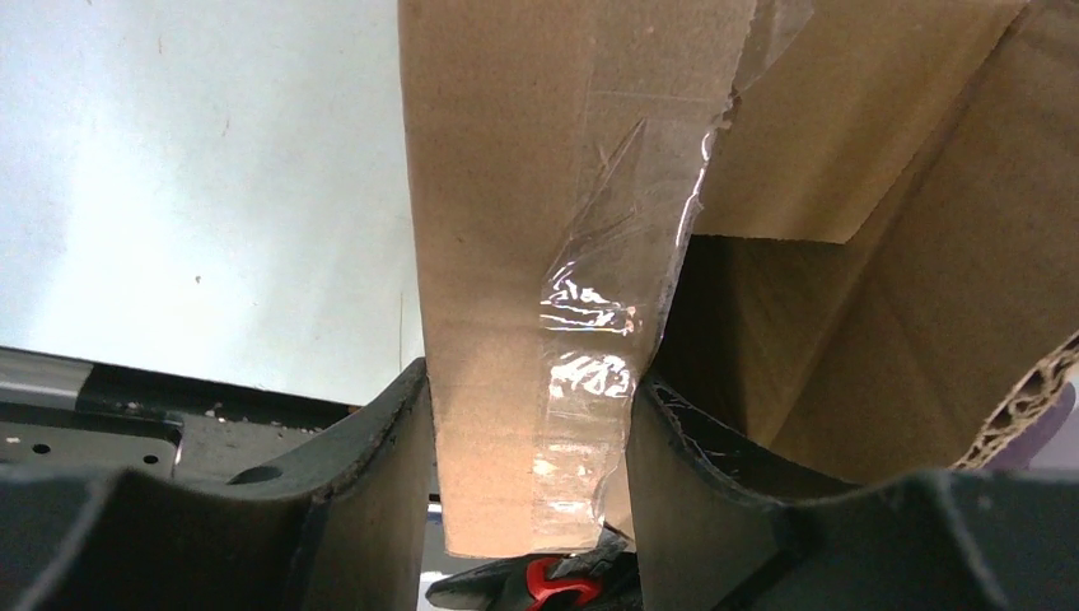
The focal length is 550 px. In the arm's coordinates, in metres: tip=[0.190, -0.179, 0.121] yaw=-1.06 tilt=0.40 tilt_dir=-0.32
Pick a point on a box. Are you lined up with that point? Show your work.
Box: pixel (851, 346)
Where the gripper would land: (534, 371)
Offset right in the picture: about 0.068 m
Offset up in the picture: about 0.019 m
Picture right, in the arm's axes = (cos(yaw), sin(yaw)) = (cos(-1.06), sin(-1.06)) = (0.489, -0.872)
Picture up, in the arm's axes = (-sin(yaw), cos(yaw)) = (0.872, 0.489)
Move = offset right * picture right + offset up * picture up = 0.068 * (0.489, -0.872) + 0.019 * (0.872, 0.489) = (0.050, -0.050) m
Goal = tip + move = (0.190, -0.179) + (0.050, -0.050) = (0.240, -0.229) m
Distance to move = sqrt(0.050^2 + (-0.050)^2) = 0.071 m
Lined up (within 0.02 m)? 0.071 >= 0.02, so no
